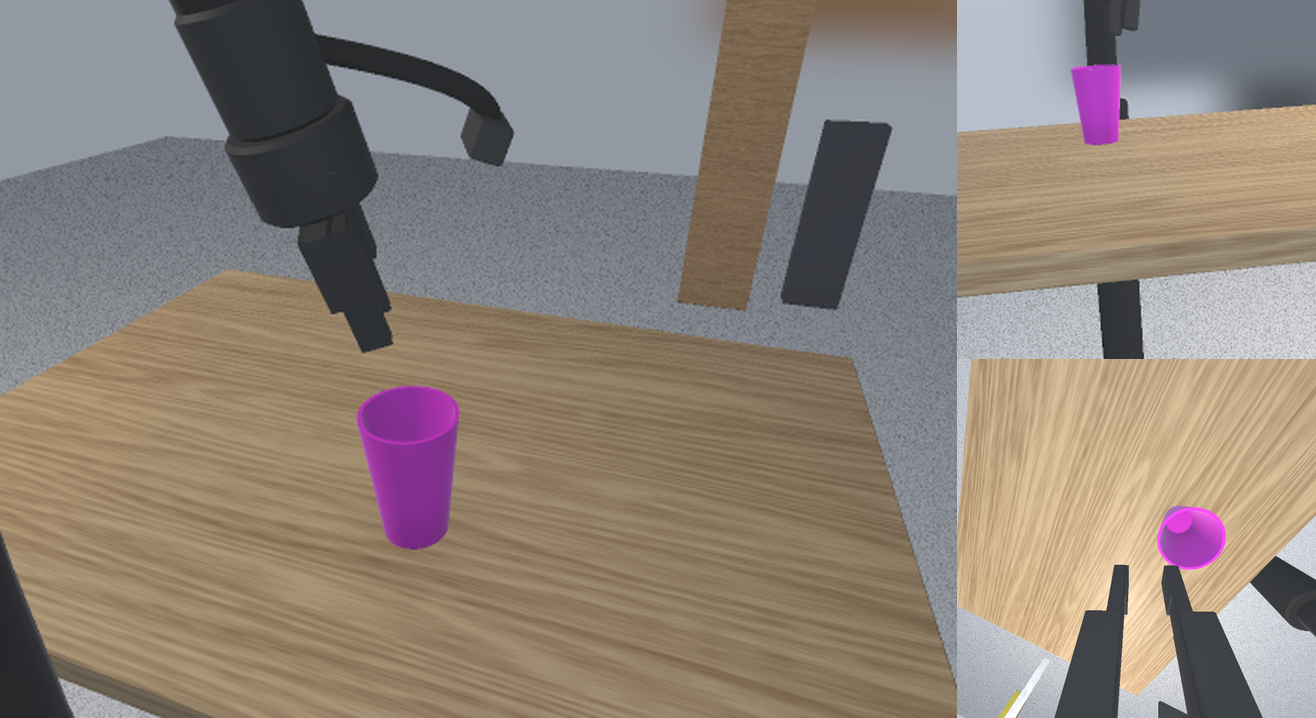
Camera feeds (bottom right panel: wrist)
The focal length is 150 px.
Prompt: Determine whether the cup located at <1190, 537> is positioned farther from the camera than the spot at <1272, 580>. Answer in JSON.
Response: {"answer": false}

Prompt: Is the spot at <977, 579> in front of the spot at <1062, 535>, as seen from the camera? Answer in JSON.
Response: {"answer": false}

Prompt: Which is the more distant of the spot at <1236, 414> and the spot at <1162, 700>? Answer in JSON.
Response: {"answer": "spot at <1162, 700>"}

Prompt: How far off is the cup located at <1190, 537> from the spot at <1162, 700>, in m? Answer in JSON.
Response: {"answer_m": 2.313}

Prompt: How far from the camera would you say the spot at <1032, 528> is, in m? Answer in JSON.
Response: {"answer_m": 0.309}

